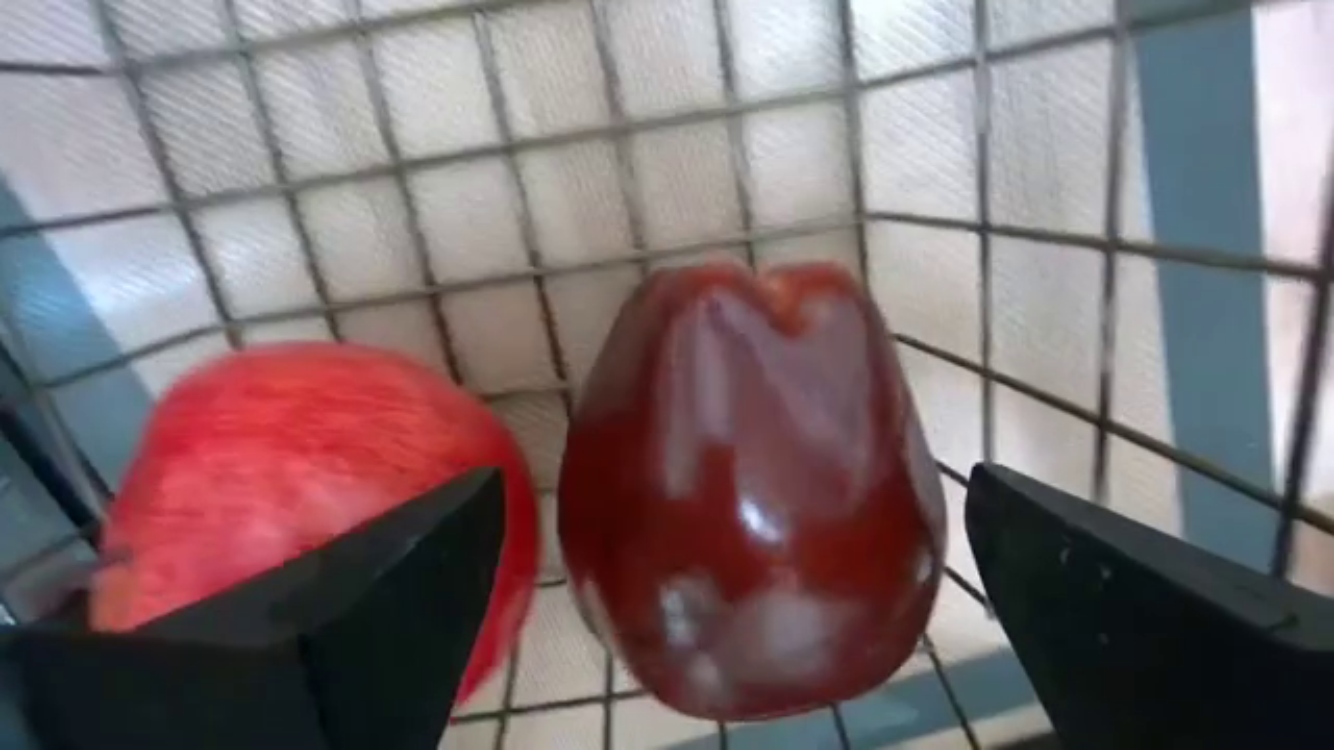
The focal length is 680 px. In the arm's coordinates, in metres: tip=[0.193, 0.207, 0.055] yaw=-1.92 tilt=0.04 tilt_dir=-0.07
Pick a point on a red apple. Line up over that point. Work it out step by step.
Red apple: at (753, 501)
Going straight down, the gripper lands at: (736, 493)
Offset right in the picture: about 0.002 m
Offset up in the picture: about 0.003 m
Picture right, in the arm's axes = (cos(yaw), sin(yaw)) = (cos(-1.92), sin(-1.92)) = (-0.342, -0.940)
Picture up, in the arm's axes = (-sin(yaw), cos(yaw)) = (0.940, -0.342)
Move = offset right * picture right + offset up * picture up = 0.002 * (-0.342, -0.940) + 0.003 * (0.940, -0.342) = (0.002, -0.003) m
Goal = tip + move = (0.193, 0.207) + (0.002, -0.003) = (0.195, 0.204) m
Distance to move = sqrt(0.002^2 + (-0.003)^2) = 0.004 m
Lined up before moving (within 0.02 m)? 0.004 < 0.02, so yes
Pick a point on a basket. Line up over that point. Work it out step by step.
Basket: at (405, 176)
Going straight down, the gripper lands at: (736, 493)
Offset right in the picture: about -0.072 m
Offset up in the picture: about 0.047 m
Picture right, in the arm's axes = (cos(yaw), sin(yaw)) = (cos(-1.92), sin(-1.92)) = (-0.342, -0.940)
Picture up, in the arm's axes = (-sin(yaw), cos(yaw)) = (0.940, -0.342)
Move = offset right * picture right + offset up * picture up = -0.072 * (-0.342, -0.940) + 0.047 * (0.940, -0.342) = (0.069, 0.052) m
Goal = tip + move = (0.193, 0.207) + (0.069, 0.052) = (0.262, 0.259) m
Distance to move = sqrt(0.069^2 + 0.052^2) = 0.086 m
Lined up before moving (within 0.02 m)? 0.086 >= 0.02, so no
